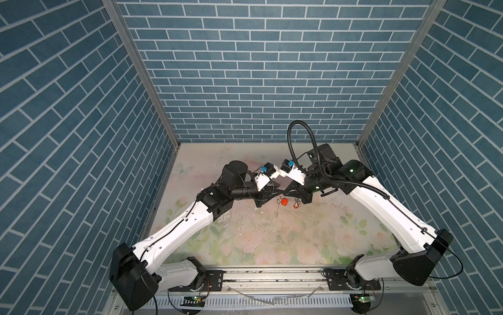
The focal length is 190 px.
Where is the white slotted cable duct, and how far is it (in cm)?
(211, 302), 71.3 cm
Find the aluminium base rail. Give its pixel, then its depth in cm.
(234, 280), 76.6 cm
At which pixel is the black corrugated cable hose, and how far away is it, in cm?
(334, 181), 50.3 cm
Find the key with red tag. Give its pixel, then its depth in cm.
(296, 205), 95.7 cm
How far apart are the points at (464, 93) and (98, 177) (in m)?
1.26
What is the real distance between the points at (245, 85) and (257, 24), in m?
0.27
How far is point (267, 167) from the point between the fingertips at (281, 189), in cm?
14.0
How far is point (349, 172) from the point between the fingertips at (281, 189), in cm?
25.9
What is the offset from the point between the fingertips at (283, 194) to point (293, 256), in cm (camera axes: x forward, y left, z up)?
12.4, -5.5, -28.5
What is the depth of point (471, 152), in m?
0.61
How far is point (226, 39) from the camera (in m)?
0.81
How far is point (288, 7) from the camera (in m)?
0.72
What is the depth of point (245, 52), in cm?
84.8
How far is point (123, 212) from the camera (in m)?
0.79
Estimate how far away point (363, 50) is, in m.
0.85
